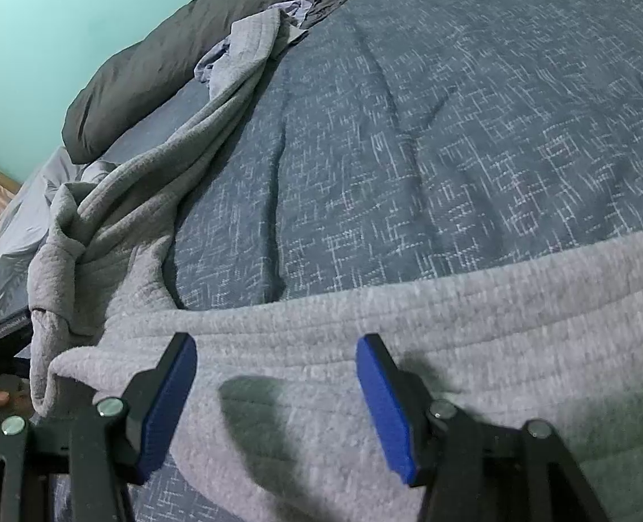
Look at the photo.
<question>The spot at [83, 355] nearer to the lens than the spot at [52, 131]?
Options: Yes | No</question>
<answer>Yes</answer>
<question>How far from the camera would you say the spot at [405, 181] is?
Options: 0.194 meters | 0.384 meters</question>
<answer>0.194 meters</answer>
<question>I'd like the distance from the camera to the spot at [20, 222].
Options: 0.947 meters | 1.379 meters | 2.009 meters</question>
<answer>0.947 meters</answer>
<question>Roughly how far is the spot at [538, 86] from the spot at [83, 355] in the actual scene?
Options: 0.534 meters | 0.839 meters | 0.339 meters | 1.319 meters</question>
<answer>0.339 meters</answer>
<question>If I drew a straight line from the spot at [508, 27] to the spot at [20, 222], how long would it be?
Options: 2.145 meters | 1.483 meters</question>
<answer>1.483 meters</answer>
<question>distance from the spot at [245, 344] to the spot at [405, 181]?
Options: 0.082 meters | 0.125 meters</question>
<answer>0.125 meters</answer>
